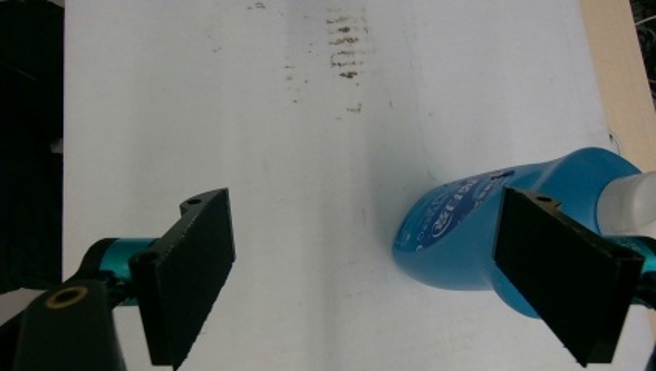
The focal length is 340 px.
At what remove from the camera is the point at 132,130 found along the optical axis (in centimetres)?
27.6

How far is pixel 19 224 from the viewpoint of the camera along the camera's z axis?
0.352 metres

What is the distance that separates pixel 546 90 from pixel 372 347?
304mm

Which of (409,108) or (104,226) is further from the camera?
(409,108)

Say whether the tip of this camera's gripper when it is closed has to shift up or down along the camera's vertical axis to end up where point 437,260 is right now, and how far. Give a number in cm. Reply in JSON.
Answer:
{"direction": "down", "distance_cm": 4.3}

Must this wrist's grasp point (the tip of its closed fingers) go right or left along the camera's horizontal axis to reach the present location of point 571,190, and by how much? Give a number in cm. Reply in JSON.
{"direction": "right", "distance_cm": 9.6}

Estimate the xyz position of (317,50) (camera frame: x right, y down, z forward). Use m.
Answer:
(-0.009, -0.125, 0.311)

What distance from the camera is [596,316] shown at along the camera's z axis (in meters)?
0.066

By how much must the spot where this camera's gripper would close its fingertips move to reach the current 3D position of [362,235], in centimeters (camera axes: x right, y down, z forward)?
(2.2, 3.7, 18.0)

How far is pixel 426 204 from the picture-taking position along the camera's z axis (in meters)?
0.270

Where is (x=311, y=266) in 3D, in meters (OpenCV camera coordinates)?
(-0.013, 0.068, 0.281)

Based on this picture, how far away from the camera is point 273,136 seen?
0.962 ft

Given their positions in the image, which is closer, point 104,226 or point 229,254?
point 229,254

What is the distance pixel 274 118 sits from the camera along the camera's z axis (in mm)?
296

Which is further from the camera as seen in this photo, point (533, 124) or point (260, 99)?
point (533, 124)

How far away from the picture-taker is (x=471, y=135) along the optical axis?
322 mm

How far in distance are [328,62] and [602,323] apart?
0.288m

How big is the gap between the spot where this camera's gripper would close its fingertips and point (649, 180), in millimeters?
111

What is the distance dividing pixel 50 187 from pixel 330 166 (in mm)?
319

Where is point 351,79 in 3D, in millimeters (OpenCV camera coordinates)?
(23, -98, 312)

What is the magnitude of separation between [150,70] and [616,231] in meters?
0.328

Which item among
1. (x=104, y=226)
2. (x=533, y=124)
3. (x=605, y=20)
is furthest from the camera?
(x=605, y=20)

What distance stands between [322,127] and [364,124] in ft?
0.127

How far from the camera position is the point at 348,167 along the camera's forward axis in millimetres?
300

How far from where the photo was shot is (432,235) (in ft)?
0.742

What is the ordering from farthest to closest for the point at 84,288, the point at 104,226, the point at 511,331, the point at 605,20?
the point at 605,20
the point at 511,331
the point at 104,226
the point at 84,288

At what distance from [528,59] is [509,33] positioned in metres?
0.033
